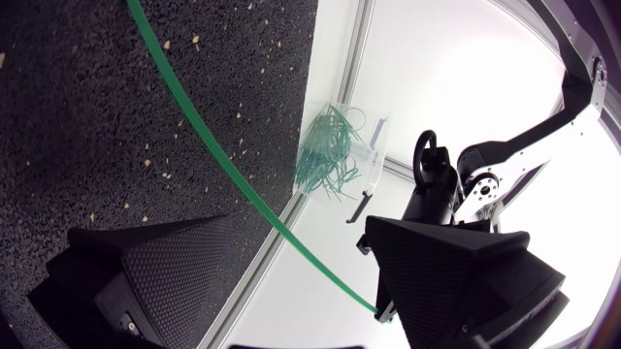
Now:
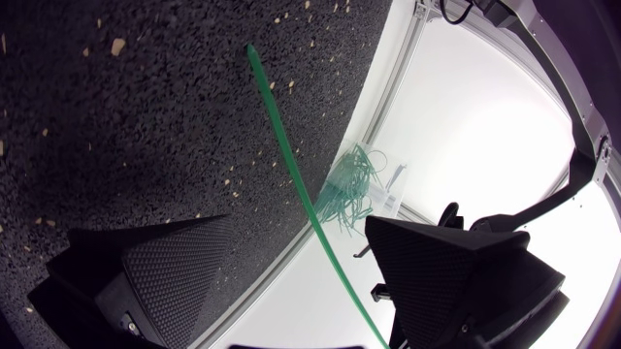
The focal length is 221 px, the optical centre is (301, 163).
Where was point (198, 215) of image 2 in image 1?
[127, 205]
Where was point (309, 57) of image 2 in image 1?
[212, 7]
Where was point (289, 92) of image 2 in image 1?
[196, 49]
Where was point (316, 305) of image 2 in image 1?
[320, 280]
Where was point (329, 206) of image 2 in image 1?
[310, 173]
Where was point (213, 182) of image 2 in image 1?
[129, 165]
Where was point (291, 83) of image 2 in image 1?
[195, 39]
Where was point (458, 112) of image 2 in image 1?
[433, 56]
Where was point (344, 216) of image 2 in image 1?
[330, 182]
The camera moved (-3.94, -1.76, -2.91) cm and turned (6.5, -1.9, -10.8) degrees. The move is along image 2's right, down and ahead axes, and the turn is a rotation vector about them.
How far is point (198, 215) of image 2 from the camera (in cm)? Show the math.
Match in image 1: (127, 205)
Lens distortion: too large to triangulate
Estimated depth ≈ 13.3 cm
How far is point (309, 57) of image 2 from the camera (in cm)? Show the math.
Match in image 1: (212, 7)
Lens distortion: too large to triangulate
Estimated depth ≈ 14.6 cm
